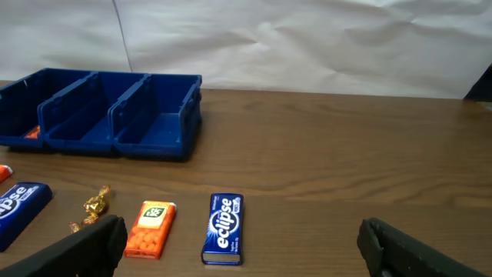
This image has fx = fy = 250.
To drag the blue tray at (x=127, y=114) toward the centre of the photo, which way should it be pulled, left or right? Answer: right
The blue tray at (x=127, y=114) would fall on which page of a book spread, left or right, if the image is printed as-is? Answer: left
